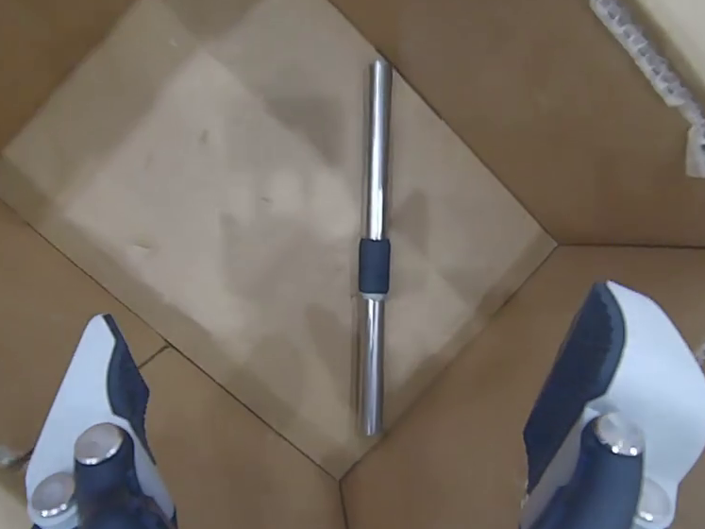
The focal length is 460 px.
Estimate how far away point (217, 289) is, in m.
0.275
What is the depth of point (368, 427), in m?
0.283
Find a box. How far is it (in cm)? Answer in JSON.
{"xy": [672, 19], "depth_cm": 12.9}
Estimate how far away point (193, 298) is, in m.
0.274
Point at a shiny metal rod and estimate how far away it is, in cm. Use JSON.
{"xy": [375, 247], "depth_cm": 26.7}
